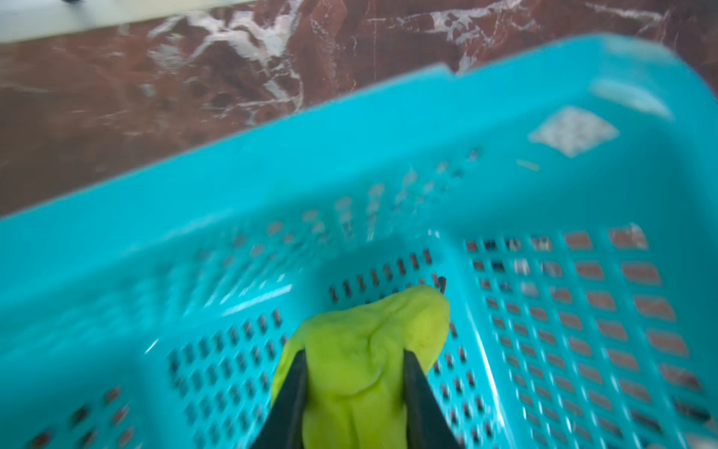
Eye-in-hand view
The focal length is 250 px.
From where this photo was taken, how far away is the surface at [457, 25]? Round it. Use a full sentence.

The surface at [457, 25] appears at a camera distance of 18 cm.

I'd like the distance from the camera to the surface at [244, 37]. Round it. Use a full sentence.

The distance from the camera to the surface at [244, 37] is 17 cm.

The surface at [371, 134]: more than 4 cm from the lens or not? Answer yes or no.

yes

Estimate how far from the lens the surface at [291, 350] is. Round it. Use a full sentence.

The scene depth at the surface at [291, 350] is 10 cm.

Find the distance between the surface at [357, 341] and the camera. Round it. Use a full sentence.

From the lens, the surface at [357, 341] is about 9 cm away.

